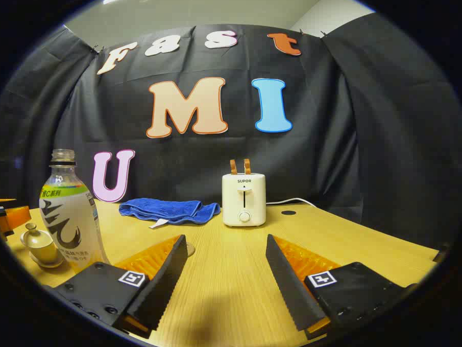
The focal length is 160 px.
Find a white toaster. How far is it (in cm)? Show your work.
Position in the image: (243, 186)
Endpoints: (222, 200), (265, 200)
Size in pixels = 265 - 222 = 43 px
Real size ~ 12.4 cm
Depth = focal length * real size / size in pixels = 160 * 12.4 / 43 = 46.1 cm
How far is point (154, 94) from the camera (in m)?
0.798
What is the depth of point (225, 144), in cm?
85.9
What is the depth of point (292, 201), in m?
0.782
